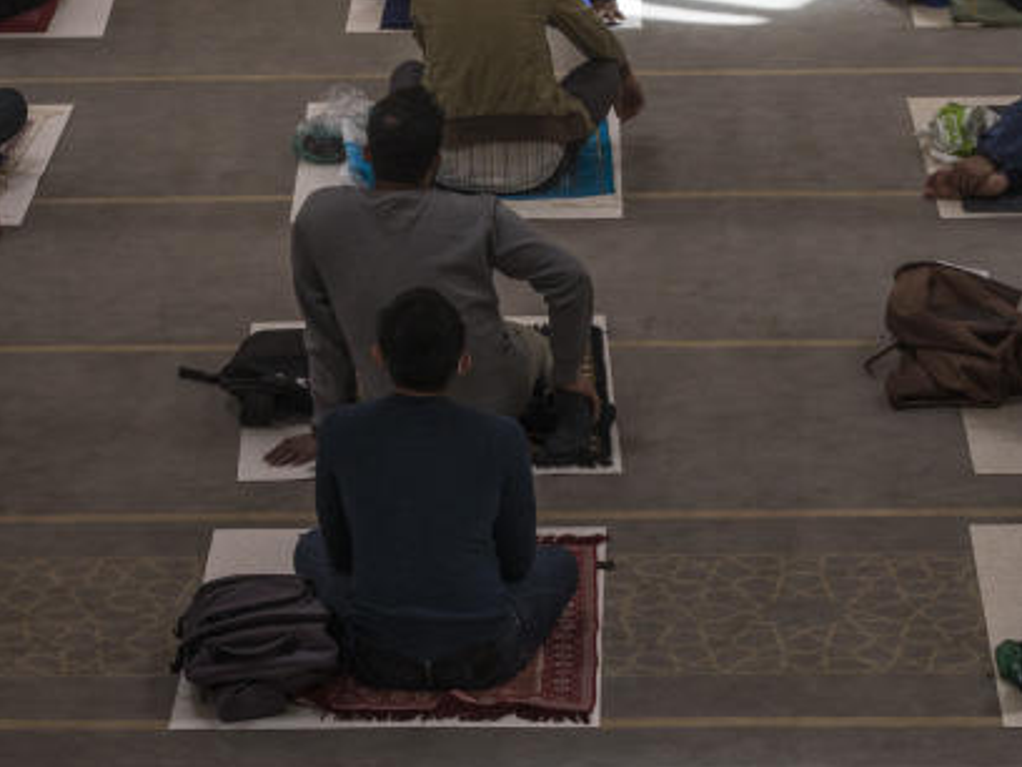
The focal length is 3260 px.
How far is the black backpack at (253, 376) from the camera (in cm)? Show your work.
Edge pixels: (177, 374), (310, 374)
Physical size ≈ 34.3 cm
Apparent size = 310 - 177 = 133 px
Distance from the camera = focal length · physical size / apparent size = 3260 · 34.3 / 133 = 840.7 cm
